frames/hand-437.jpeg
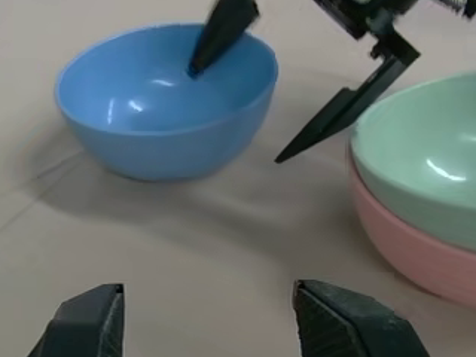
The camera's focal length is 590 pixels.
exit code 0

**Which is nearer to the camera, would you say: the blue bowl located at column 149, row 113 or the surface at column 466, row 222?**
The surface at column 466, row 222.

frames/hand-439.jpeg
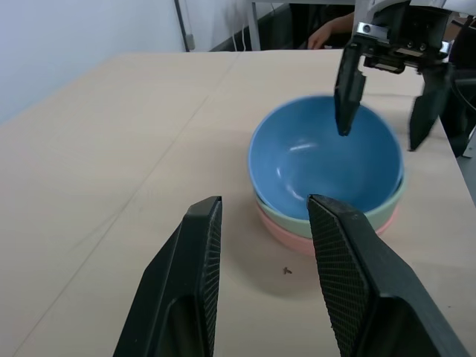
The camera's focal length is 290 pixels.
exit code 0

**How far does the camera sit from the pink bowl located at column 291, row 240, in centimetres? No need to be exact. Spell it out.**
Twenty-seven centimetres.

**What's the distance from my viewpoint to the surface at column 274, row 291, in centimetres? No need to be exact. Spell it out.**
Twenty-six centimetres.

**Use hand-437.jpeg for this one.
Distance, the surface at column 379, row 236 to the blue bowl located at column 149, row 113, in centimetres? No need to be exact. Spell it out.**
Twenty centimetres.

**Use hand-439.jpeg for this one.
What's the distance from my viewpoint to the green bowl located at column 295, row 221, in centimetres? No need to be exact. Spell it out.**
Twenty-four centimetres.

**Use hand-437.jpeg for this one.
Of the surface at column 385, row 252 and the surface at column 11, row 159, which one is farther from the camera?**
The surface at column 11, row 159.

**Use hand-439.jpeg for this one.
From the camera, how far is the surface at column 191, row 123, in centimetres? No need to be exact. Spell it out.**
Forty-nine centimetres.

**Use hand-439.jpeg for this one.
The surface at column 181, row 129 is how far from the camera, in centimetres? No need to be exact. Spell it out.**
Forty-eight centimetres.

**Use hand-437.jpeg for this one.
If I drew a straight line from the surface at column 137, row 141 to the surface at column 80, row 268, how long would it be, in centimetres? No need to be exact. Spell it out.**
Seven centimetres.

